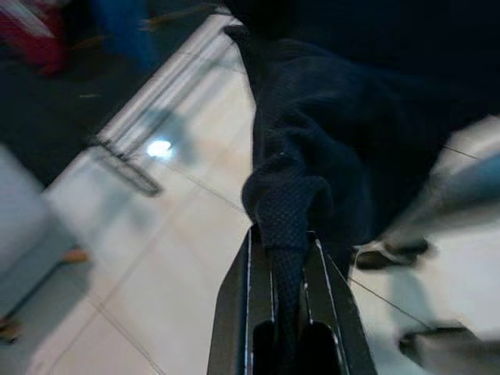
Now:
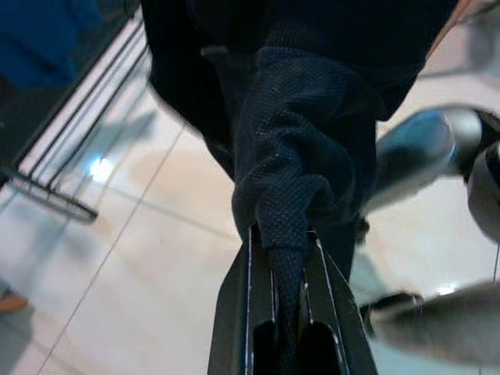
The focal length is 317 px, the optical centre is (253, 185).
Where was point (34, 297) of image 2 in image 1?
[96, 254]
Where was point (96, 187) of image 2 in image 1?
[164, 165]
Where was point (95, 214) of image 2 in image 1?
[159, 189]
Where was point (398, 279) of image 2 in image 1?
[450, 310]
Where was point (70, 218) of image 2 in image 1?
[137, 190]
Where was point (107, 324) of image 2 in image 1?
[154, 292]
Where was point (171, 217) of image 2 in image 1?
[227, 204]
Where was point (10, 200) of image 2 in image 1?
[88, 164]
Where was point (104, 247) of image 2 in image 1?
[162, 221]
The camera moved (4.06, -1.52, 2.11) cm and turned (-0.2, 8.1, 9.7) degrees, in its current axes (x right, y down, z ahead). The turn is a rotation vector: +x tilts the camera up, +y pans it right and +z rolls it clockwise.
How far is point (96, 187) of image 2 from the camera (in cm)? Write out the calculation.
Match in image 1: (164, 165)
Lens distortion: small
Without the rotation = (164, 165) rotated by (0.2, -8.1, -9.7) degrees = (111, 183)
Parallax in x = 111 − 96 = 15 px
Pixels from centre = 111 − 253 = -142 px
Depth = (focal length × move right − pixels from centre × move ahead) / parallax = (317 × 4.06 − (-142) × 2.11) / 15 = (1287.02 − (-299.62)) / 15 = 1586.64 / 15 = 105.8 cm
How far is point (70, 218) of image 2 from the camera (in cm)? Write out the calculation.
Match in image 1: (137, 190)
Lens distortion: small
Without the rotation = (137, 190) rotated by (0.2, -8.1, -9.7) degrees = (86, 214)
Parallax in x = 86 − 70 = 16 px
Pixels from centre = 86 − 253 = -167 px
Depth = (focal length × move right − pixels from centre × move ahead) / parallax = (317 × 4.06 − (-167) × 2.11) / 16 = (1287.02 − (-352.37)) / 16 = 1639.39 / 16 = 102.5 cm
